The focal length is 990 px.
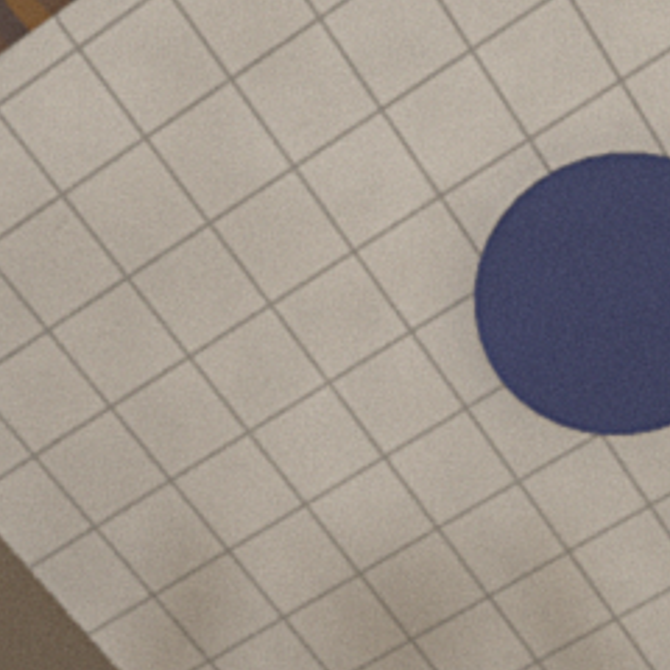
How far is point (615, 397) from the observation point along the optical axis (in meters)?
0.294

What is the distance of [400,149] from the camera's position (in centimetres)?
27.6

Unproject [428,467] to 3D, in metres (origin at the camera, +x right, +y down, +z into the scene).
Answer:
(0.029, 0.041, 0.313)

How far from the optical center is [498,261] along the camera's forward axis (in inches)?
11.07

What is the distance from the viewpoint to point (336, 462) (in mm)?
314

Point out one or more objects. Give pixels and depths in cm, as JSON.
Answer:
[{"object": "coaster", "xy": [623, 294], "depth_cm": 28.2}]

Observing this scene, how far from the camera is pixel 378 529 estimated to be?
32.2cm

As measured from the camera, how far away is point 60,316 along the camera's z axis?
30.4cm

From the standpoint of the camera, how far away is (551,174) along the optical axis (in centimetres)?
27.2

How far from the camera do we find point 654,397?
11.53 inches
